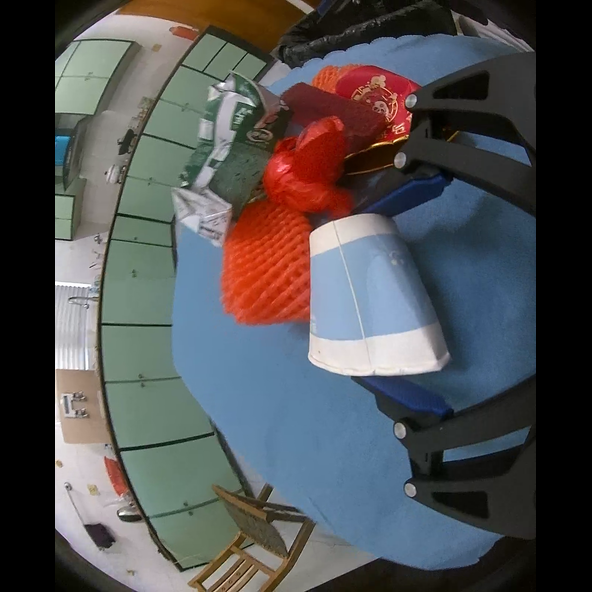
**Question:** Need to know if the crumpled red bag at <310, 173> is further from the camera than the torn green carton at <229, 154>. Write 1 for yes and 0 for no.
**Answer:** 0

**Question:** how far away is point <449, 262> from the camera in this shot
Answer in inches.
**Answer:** 4.5 inches

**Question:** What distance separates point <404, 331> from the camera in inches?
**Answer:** 3.5 inches

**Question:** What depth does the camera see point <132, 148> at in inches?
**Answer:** 56.9 inches

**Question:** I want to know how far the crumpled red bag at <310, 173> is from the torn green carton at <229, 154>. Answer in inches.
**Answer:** 3.0 inches

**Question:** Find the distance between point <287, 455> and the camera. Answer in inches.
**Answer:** 7.8 inches

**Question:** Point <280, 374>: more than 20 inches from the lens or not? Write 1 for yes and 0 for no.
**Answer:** 0

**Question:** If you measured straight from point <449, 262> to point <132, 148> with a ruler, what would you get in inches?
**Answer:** 102.0 inches

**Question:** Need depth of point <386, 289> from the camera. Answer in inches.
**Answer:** 3.7 inches

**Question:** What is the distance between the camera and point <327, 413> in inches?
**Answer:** 6.7 inches

